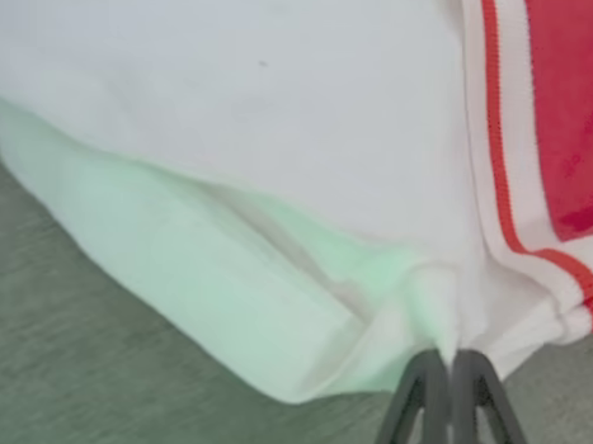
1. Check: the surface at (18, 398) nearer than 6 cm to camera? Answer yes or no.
no
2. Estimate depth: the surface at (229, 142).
Roughly 13.6 cm from the viewpoint.
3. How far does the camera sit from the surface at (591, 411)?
14.3 cm or so.
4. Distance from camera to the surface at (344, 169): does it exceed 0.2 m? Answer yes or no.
no
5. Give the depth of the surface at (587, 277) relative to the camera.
It's roughly 12.7 cm from the lens.
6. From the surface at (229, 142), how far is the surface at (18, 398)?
My estimate is 6.3 cm.
